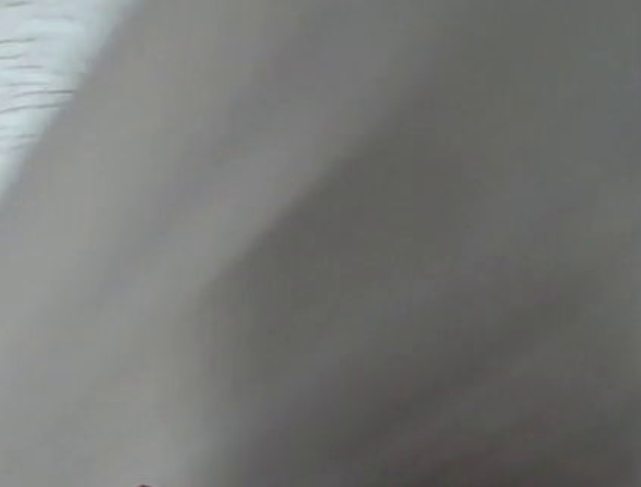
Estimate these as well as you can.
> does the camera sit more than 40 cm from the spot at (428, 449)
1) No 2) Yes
1
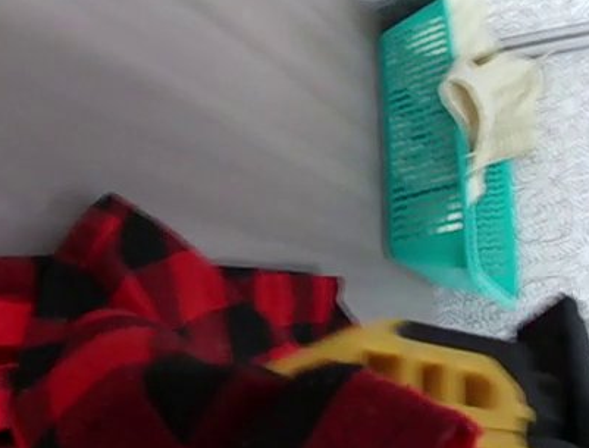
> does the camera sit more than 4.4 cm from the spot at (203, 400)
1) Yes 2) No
1
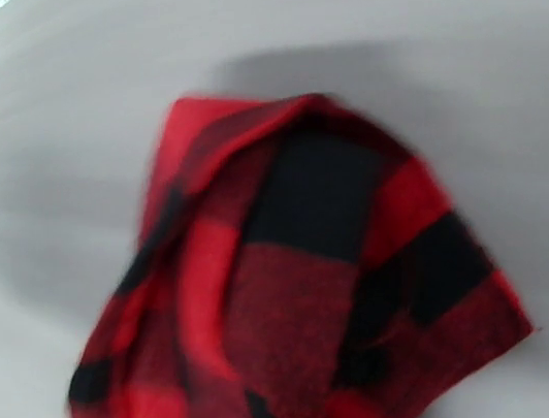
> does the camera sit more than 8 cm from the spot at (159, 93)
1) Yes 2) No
1
